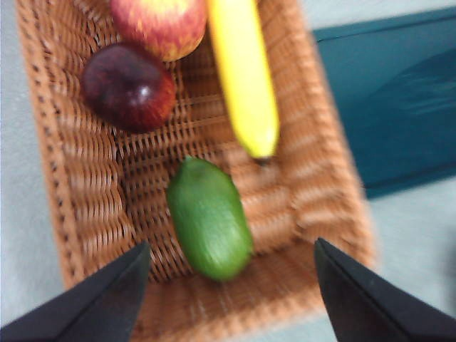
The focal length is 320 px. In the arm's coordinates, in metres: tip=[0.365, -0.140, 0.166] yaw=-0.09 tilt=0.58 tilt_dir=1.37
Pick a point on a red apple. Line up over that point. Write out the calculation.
Red apple: at (159, 23)
Spot straight below the gripper: (225, 246)
Gap right in the picture ~ -0.046 m
Gap up in the picture ~ 0.151 m
Picture right, in the arm's axes = (cos(yaw), sin(yaw)) = (cos(-0.09), sin(-0.09)) = (0.996, -0.090)
Picture up, in the arm's axes = (-sin(yaw), cos(yaw)) = (0.090, 0.996)
Move = gap right * picture right + gap up * picture up = -0.046 * (0.996, -0.090) + 0.151 * (0.090, 0.996) = (-0.032, 0.155) m
Target = tip + move = (0.365, -0.140) + (-0.032, 0.155) = (0.333, 0.015) m
Length of the move = sqrt((-0.032)**2 + 0.155**2) = 0.158 m
Already lined up (within 0.02 m)? 0.158 >= 0.02, so no
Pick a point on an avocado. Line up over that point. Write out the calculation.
Avocado: at (209, 218)
Spot straight below the gripper: (225, 246)
Gap right in the picture ~ -0.011 m
Gap up in the picture ~ 0.018 m
Picture right, in the arm's axes = (cos(yaw), sin(yaw)) = (cos(-0.09), sin(-0.09)) = (0.996, -0.090)
Picture up, in the arm's axes = (-sin(yaw), cos(yaw)) = (0.090, 0.996)
Move = gap right * picture right + gap up * picture up = -0.011 * (0.996, -0.090) + 0.018 * (0.090, 0.996) = (-0.009, 0.019) m
Target = tip + move = (0.365, -0.140) + (-0.009, 0.019) = (0.356, -0.121) m
Length of the move = sqrt((-0.009)**2 + 0.019**2) = 0.021 m
Already lined up (within 0.02 m)? 0.021 >= 0.02, so no
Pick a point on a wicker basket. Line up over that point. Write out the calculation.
Wicker basket: at (56, 177)
Spot straight below the gripper: (225, 246)
Gap right in the picture ~ -0.106 m
Gap up in the picture ~ 0.044 m
Picture right, in the arm's axes = (cos(yaw), sin(yaw)) = (cos(-0.09), sin(-0.09)) = (0.996, -0.090)
Picture up, in the arm's axes = (-sin(yaw), cos(yaw)) = (0.090, 0.996)
Move = gap right * picture right + gap up * picture up = -0.106 * (0.996, -0.090) + 0.044 * (0.090, 0.996) = (-0.102, 0.053) m
Target = tip + move = (0.365, -0.140) + (-0.102, 0.053) = (0.263, -0.087) m
Length of the move = sqrt((-0.102)**2 + 0.053**2) = 0.115 m
Already lined up (within 0.02 m)? 0.115 >= 0.02, so no
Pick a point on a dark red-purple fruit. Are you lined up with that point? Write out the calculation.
Dark red-purple fruit: at (127, 87)
Spot straight below the gripper: (225, 246)
Gap right in the picture ~ -0.064 m
Gap up in the picture ~ 0.103 m
Picture right, in the arm's axes = (cos(yaw), sin(yaw)) = (cos(-0.09), sin(-0.09)) = (0.996, -0.090)
Picture up, in the arm's axes = (-sin(yaw), cos(yaw)) = (0.090, 0.996)
Move = gap right * picture right + gap up * picture up = -0.064 * (0.996, -0.090) + 0.103 * (0.090, 0.996) = (-0.054, 0.108) m
Target = tip + move = (0.365, -0.140) + (-0.054, 0.108) = (0.311, -0.032) m
Length of the move = sqrt((-0.054)**2 + 0.108**2) = 0.121 m
Lined up (within 0.02 m)? 0.121 >= 0.02, so no
